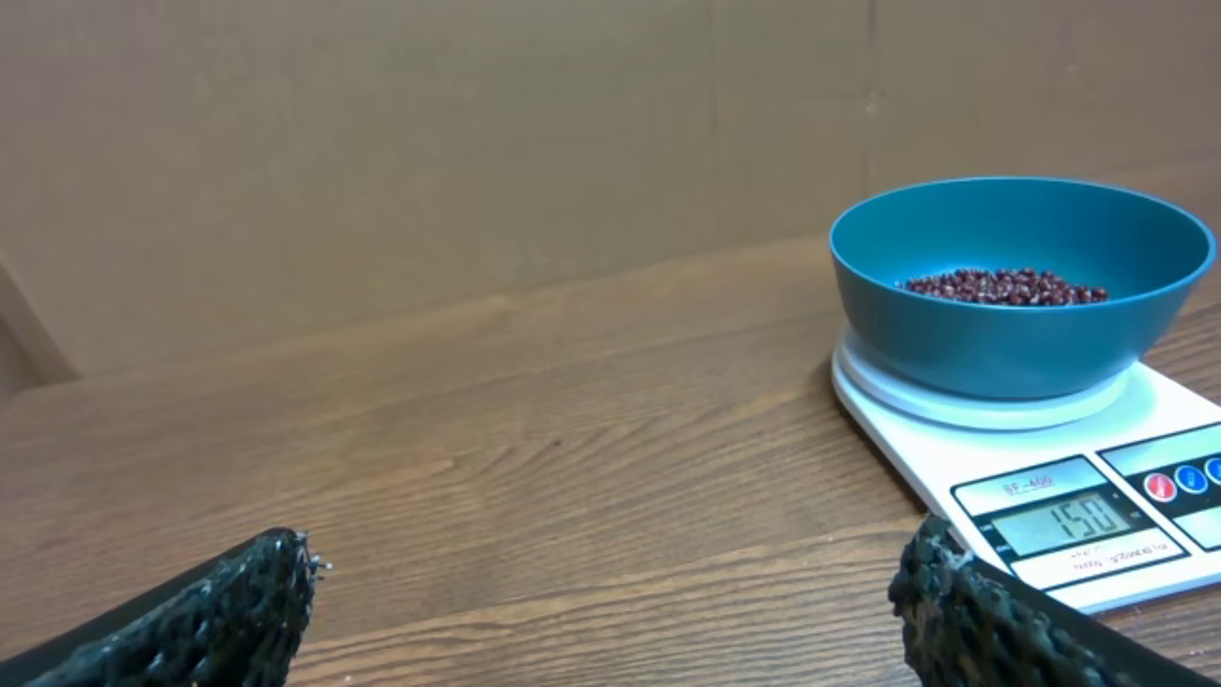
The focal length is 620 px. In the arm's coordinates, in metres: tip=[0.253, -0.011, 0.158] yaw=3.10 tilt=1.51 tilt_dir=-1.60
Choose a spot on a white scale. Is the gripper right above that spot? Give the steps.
White scale: at (1071, 483)
Going straight down, the gripper lands: below the picture
Error right in the picture ~ 0.187 m
Error up in the picture ~ 0.146 m
Picture right, in the arm's axes = (cos(yaw), sin(yaw)) = (cos(3.10), sin(3.10)) = (-0.999, 0.042)
Picture up, in the arm's axes = (-sin(yaw), cos(yaw)) = (-0.042, -0.999)
Move = error right * picture right + error up * picture up = 0.187 * (-0.999, 0.042) + 0.146 * (-0.042, -0.999) = (-0.193, -0.138) m
Goal = tip + move = (0.253, -0.011) + (-0.193, -0.138) = (0.060, -0.149) m
Distance to move = sqrt((-0.193)**2 + (-0.138)**2) = 0.237 m
Lined up (within 0.02 m)? 0.237 >= 0.02, so no
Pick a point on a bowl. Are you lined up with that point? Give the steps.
Bowl: at (1096, 231)
Going straight down, the gripper lands: below the picture
Error right in the picture ~ 0.263 m
Error up in the picture ~ 0.268 m
Picture right, in the arm's axes = (cos(yaw), sin(yaw)) = (cos(3.10), sin(3.10)) = (-0.999, 0.042)
Picture up, in the arm's axes = (-sin(yaw), cos(yaw)) = (-0.042, -0.999)
Move = error right * picture right + error up * picture up = 0.263 * (-0.999, 0.042) + 0.268 * (-0.042, -0.999) = (-0.274, -0.257) m
Goal = tip + move = (0.253, -0.011) + (-0.274, -0.257) = (-0.021, -0.268) m
Distance to move = sqrt((-0.274)**2 + (-0.257)**2) = 0.376 m
Lined up (within 0.02 m)? 0.376 >= 0.02, so no
